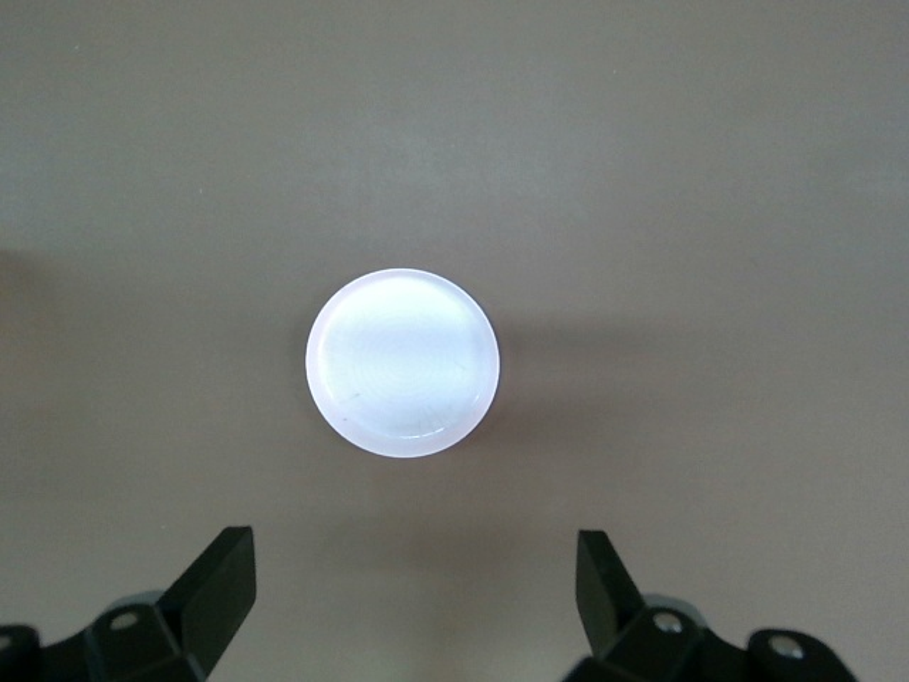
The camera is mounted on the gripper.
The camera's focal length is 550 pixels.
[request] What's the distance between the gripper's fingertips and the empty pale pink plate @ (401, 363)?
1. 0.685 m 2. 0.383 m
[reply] 2. 0.383 m
